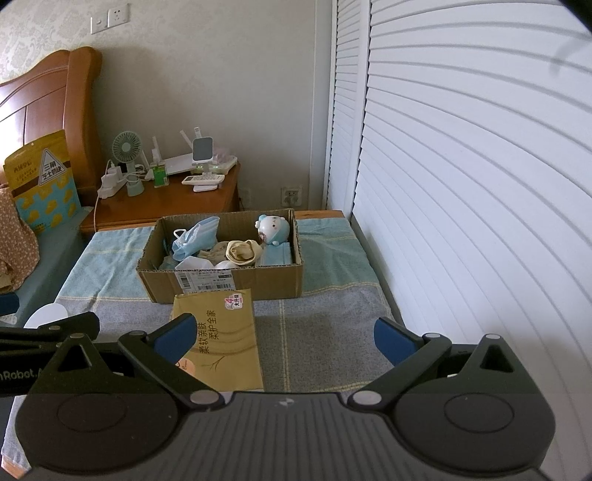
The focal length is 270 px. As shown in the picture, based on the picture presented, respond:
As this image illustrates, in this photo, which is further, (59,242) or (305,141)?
(305,141)

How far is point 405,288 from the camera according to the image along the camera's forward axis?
1.177 feet

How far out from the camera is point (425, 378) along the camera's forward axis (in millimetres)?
65

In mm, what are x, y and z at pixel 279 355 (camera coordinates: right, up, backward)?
(-9, -120, -315)

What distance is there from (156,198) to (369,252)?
637 mm

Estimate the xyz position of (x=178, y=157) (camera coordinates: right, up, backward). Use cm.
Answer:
(-40.0, 35.8, -91.6)

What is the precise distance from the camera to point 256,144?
973 millimetres

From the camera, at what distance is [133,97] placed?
79.0cm

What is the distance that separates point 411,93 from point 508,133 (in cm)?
18.0

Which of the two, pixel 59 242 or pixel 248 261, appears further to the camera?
pixel 59 242

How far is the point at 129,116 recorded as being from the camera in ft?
2.733

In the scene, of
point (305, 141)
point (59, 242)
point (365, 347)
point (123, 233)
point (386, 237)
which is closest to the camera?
point (365, 347)

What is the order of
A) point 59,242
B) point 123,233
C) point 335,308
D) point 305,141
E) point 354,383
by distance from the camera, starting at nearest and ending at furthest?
point 354,383 < point 335,308 < point 123,233 < point 59,242 < point 305,141

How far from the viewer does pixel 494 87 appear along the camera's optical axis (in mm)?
145

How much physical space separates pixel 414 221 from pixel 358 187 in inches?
9.45

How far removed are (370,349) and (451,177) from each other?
0.218 m

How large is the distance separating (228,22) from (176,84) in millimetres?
291

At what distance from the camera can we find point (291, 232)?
0.442m

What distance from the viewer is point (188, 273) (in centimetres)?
33.8

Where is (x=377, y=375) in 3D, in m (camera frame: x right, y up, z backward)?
(0.105, -0.140, -0.288)

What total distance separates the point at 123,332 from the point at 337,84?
0.869 metres

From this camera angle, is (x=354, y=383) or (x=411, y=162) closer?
(x=354, y=383)

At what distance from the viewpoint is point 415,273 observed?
328mm
